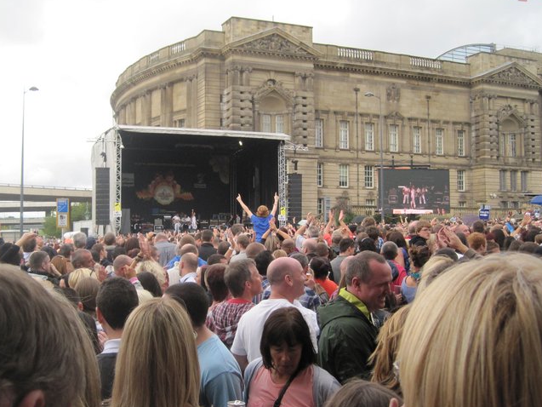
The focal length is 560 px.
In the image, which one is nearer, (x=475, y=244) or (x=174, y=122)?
(x=475, y=244)

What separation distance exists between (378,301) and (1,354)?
3577 mm

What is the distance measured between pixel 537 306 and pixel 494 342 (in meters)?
0.13

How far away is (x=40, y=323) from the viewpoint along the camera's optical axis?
3.83ft

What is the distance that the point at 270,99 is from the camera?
1724 inches

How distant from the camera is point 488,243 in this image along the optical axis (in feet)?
29.4

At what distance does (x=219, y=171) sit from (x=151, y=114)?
1629cm

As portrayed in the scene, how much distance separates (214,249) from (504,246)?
5.20 meters

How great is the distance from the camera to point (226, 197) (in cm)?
3509

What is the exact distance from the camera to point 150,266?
7.06 meters

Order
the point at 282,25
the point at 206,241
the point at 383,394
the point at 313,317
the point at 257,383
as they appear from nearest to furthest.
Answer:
the point at 383,394
the point at 257,383
the point at 313,317
the point at 206,241
the point at 282,25

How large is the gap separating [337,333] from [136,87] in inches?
1928

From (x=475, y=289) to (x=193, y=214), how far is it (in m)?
31.0

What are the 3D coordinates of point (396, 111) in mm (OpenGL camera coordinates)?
(11269, 8198, -50373)

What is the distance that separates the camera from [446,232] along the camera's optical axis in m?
6.56

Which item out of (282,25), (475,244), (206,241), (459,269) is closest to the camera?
(459,269)

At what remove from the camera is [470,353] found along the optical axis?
128 centimetres

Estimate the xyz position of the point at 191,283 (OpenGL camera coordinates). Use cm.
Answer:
(-60, -59, -413)

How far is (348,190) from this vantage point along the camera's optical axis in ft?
160

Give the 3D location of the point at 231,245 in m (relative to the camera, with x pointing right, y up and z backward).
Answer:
(-0.79, -0.85, -11.21)

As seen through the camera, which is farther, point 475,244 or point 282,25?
point 282,25

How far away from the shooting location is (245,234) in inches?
403

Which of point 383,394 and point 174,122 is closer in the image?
point 383,394
